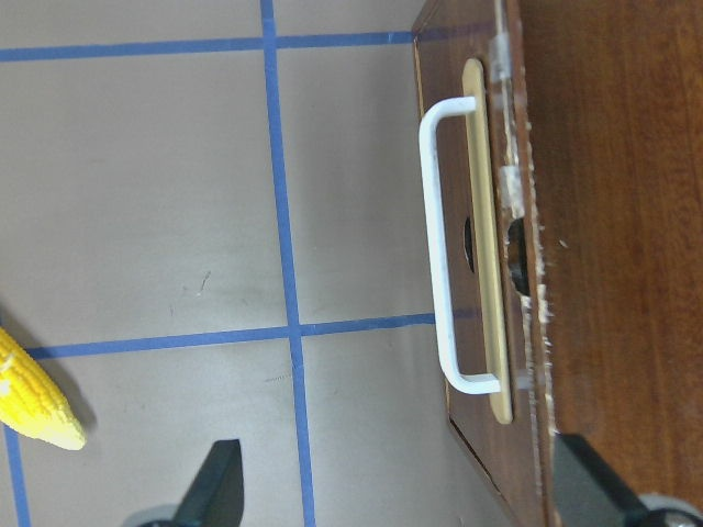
Prompt: What's the length of the vector from pixel (481, 193) to the white handle at (439, 243)? Measure in inches. Format: JSON
Response: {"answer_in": 1.4}

Prompt: How far back from the lens is the white handle at (439, 243)? Measure in inches. Format: JSON
Response: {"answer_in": 11.3}

Prompt: Tell me the distance from the camera to pixel (238, 111). Measure in inches. Format: JSON
Response: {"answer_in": 16.5}

Prompt: With pixel (481, 193) as zero, what's the depth of pixel (218, 148)? Measure in inches. Format: JSON
Response: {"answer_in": 5.4}

